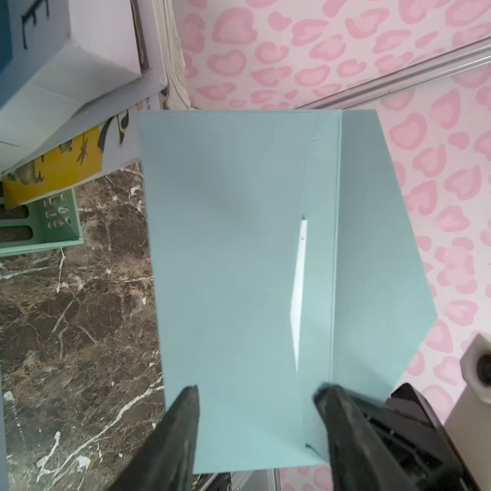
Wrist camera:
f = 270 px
[request] How far is the envelope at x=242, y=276 beyond where the jaws currently end, along the gripper axis? Roughly is fine.
[reply] Approximately 0.07 metres.
[request] How far is the letter paper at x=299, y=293 beyond where the jaws currently end, along the gripper axis? Roughly is fine.
[reply] Approximately 0.07 metres.
[request] is it lined up with the letter paper within 0.04 metres or not
Return a boolean.
[reply] True
